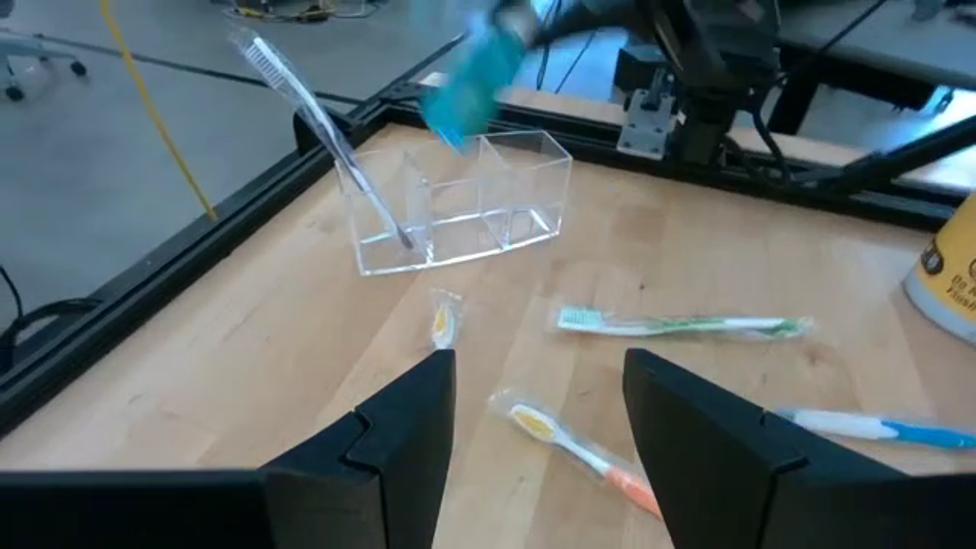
Q: Left/right offset of the orange-and-white toothbrush at 540,426 with respect to the end effector? No need to be exact.
A: 2 cm to the right.
Q: How much approach distance remains between the fingertips and the orange-and-white toothbrush at 540,426? No need to be exact.
A: 15 cm.
